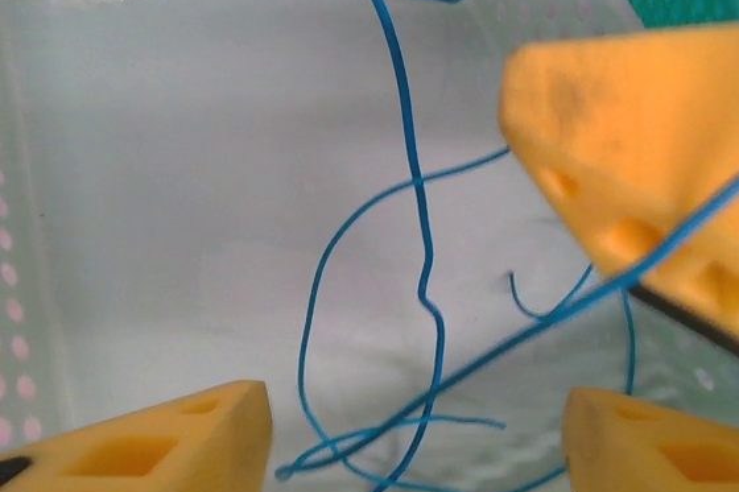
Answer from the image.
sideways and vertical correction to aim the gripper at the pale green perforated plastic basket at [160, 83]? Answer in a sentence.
You point straight at the pale green perforated plastic basket at [160, 83] after moving 12.6 centimeters left and 2.2 centimeters up.
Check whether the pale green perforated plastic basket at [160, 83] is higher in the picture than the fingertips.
Yes.
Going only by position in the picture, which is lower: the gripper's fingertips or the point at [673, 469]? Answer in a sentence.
In the picture, the point at [673, 469] appears lower than the gripper's fingertips.
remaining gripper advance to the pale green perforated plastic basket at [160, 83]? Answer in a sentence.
The along-axis distance from the fingertips to the pale green perforated plastic basket at [160, 83] works out to 18.5 centimeters.
